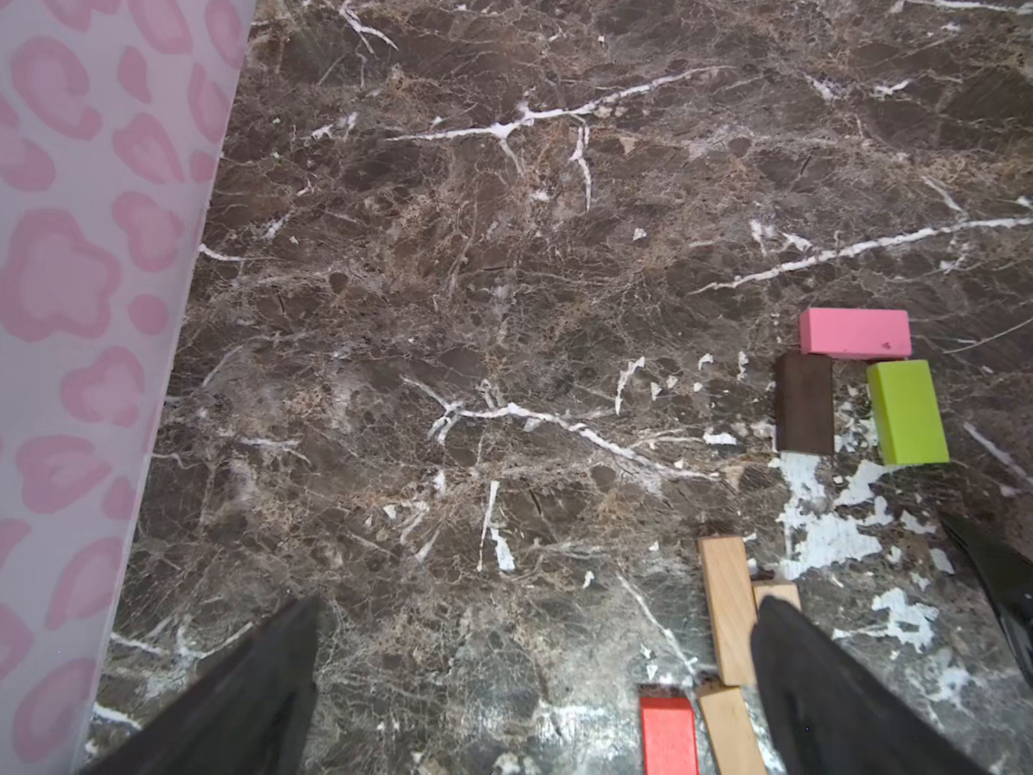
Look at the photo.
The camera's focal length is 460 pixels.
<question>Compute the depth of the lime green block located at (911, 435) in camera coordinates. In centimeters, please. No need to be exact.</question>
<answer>28 centimeters</answer>
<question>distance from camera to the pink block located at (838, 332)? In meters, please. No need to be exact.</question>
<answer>0.30 meters</answer>
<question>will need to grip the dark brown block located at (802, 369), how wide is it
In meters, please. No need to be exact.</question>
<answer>0.03 meters</answer>
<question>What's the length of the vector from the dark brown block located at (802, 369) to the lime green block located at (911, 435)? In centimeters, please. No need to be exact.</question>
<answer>7 centimeters</answer>
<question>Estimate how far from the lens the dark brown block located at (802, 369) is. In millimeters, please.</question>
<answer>297 millimeters</answer>
